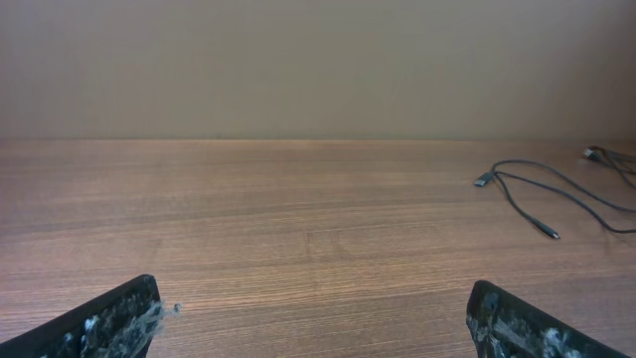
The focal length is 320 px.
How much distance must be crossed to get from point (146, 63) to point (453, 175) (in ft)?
1.791

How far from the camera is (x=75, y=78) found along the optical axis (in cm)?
51.9

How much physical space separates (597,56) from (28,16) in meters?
1.026

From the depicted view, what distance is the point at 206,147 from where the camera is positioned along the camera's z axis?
0.571 m

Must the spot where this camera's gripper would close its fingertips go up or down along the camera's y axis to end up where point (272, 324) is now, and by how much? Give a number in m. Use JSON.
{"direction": "down", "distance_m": 0.092}

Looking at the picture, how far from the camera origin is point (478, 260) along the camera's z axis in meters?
0.370

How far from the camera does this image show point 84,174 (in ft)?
1.518

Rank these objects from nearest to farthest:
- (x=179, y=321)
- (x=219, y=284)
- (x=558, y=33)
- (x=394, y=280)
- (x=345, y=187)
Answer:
(x=179, y=321)
(x=219, y=284)
(x=394, y=280)
(x=345, y=187)
(x=558, y=33)

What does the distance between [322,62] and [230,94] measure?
0.579ft

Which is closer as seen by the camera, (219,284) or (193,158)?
(219,284)

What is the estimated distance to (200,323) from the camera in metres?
0.274

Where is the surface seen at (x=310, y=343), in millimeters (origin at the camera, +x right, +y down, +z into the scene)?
(-7, 136, 266)

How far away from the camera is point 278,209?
42.6 cm

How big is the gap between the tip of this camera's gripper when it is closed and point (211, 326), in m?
0.218

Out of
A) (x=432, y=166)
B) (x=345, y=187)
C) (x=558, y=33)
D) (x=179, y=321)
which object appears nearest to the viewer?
(x=179, y=321)

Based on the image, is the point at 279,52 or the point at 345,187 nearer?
the point at 345,187

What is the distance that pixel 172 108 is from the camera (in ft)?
1.881

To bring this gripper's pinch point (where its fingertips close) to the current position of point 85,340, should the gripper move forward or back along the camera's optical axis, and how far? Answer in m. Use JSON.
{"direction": "back", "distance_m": 0.030}

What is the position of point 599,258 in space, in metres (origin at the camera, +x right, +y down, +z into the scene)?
(0.342, 0.095, 0.388)

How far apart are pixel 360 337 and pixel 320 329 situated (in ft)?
0.113

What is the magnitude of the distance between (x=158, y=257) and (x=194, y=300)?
0.075 metres

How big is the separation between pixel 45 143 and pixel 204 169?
285 mm

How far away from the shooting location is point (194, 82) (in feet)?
1.829

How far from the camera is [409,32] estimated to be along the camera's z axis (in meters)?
0.577

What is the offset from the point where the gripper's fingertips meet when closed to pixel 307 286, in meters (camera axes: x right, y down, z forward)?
(-0.010, 0.072, 0.223)

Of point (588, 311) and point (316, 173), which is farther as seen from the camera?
point (316, 173)

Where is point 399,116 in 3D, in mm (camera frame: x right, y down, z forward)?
(167, -130, 663)
